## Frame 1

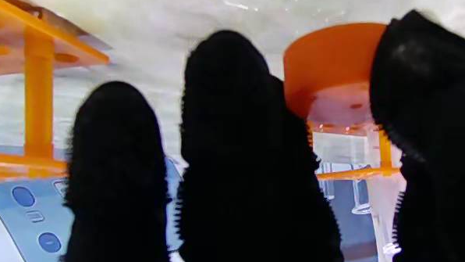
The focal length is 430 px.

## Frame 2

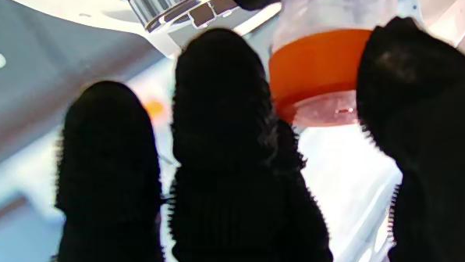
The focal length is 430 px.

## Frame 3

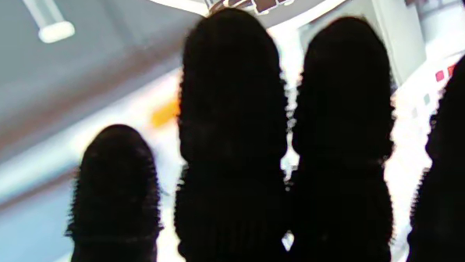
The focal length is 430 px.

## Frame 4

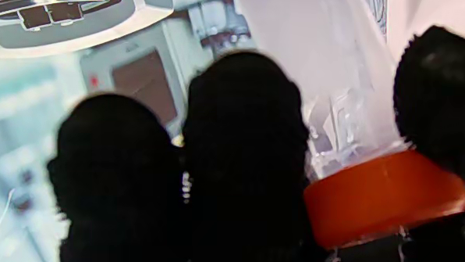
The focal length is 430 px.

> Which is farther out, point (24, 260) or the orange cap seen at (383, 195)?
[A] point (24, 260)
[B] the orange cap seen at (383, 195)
[A]
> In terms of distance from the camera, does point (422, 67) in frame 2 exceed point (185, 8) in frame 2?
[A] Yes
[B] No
[B]
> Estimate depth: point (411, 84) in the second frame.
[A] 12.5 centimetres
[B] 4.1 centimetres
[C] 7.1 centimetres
[C]
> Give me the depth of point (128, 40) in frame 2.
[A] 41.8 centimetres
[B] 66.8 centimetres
[B]
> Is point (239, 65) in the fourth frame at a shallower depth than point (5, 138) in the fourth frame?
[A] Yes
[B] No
[A]
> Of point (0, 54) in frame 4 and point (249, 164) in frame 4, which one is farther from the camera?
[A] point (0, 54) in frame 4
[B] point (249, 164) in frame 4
[A]
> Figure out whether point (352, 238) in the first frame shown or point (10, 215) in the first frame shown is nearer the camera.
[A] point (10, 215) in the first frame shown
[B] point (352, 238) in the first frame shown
[A]
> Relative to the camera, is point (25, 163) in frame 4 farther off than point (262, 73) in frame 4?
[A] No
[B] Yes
[B]
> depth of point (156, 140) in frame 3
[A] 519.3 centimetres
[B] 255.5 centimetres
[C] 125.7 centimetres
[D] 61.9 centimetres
[D]
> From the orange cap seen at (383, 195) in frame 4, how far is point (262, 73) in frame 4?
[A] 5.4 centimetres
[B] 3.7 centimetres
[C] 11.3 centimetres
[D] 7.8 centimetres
[B]
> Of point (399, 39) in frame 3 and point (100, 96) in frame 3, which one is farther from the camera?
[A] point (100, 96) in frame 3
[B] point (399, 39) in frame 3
[B]
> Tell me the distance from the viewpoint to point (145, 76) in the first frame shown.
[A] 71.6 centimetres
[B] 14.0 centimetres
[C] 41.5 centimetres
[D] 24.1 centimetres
[D]
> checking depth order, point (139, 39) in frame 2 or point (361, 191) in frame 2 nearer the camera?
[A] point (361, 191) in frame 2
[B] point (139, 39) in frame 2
[B]
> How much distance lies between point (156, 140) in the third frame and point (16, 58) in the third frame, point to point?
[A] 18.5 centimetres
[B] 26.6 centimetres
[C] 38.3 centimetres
[A]
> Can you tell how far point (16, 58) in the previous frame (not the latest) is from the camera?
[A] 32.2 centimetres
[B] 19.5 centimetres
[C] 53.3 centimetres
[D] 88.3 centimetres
[C]
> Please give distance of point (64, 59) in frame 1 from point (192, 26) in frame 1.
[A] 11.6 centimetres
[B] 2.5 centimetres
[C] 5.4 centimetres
[C]
